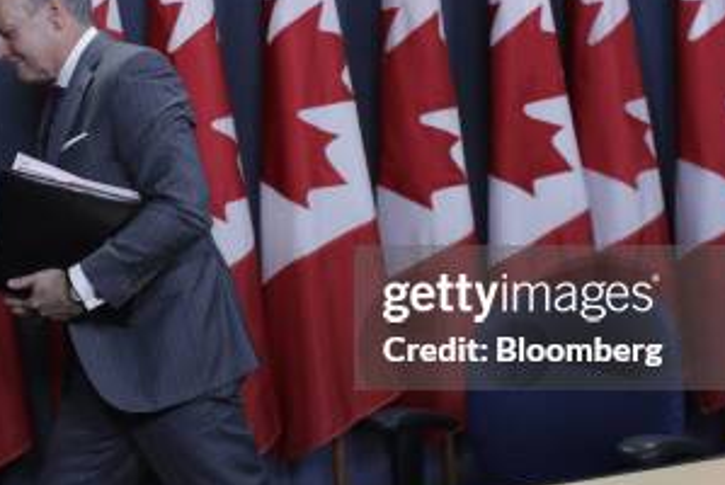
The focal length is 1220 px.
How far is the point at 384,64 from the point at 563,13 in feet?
2.03

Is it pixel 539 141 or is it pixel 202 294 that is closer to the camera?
pixel 202 294

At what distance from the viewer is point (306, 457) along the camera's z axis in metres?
3.17

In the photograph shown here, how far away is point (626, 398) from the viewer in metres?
2.25

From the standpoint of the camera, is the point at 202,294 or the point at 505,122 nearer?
the point at 202,294

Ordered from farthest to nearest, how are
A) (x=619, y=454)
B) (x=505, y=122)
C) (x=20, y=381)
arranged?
(x=505, y=122) → (x=20, y=381) → (x=619, y=454)

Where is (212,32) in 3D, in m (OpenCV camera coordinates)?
(-0.35, -0.49, 2.82)

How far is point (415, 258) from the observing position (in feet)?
10.1

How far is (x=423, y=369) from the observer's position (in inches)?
121

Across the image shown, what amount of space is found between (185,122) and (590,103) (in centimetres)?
148

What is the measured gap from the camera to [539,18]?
3193 mm

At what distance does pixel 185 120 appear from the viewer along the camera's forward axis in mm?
2148

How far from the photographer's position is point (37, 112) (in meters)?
2.83

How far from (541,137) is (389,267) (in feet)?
1.74

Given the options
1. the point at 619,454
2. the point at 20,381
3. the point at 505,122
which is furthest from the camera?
the point at 505,122

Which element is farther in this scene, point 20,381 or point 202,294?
point 20,381

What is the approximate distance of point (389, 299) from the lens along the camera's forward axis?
307cm

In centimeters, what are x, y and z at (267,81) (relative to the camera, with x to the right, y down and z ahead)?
(-23, -39, 295)

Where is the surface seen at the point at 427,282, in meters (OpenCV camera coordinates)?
(0.16, 0.10, 3.09)

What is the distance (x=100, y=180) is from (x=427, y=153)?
1103 millimetres

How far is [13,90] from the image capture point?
2.81 metres

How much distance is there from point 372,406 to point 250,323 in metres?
0.37

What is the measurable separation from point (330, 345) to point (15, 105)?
0.95m
